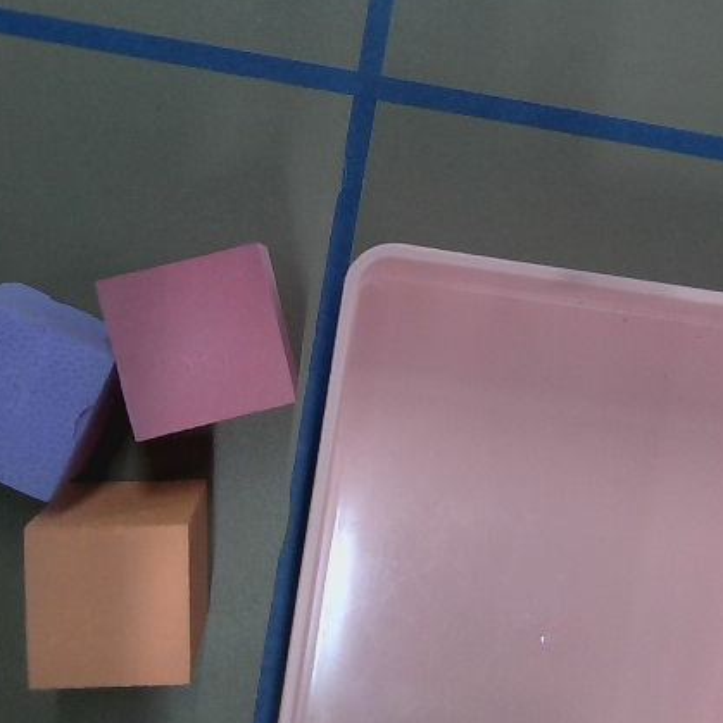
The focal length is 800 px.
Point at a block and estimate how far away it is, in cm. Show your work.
Pixel: (118, 547)
Edge pixels: (116, 482), (116, 685)
Size in the image = 685 - 482 = 203 px
Actual size ≈ 8.1 cm
Depth = focal length × actual size / size in the image = 800 × 8.1 / 203 = 31.9 cm
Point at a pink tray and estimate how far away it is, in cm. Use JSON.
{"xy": [606, 516], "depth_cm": 36.2}
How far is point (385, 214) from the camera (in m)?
0.345
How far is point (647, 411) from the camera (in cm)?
35.9
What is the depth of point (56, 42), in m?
0.330
